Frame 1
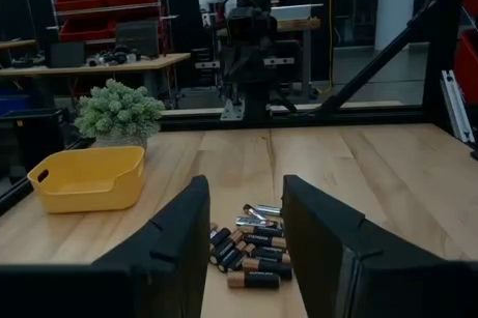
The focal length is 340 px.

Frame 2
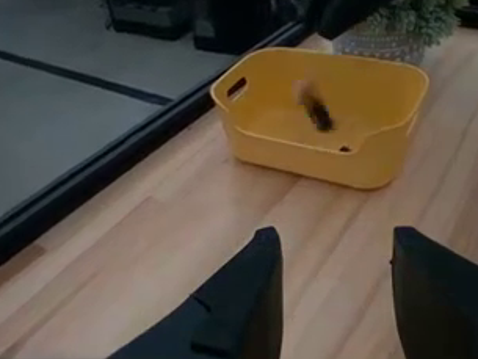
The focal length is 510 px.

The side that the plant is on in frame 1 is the left.
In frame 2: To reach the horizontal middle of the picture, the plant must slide left.
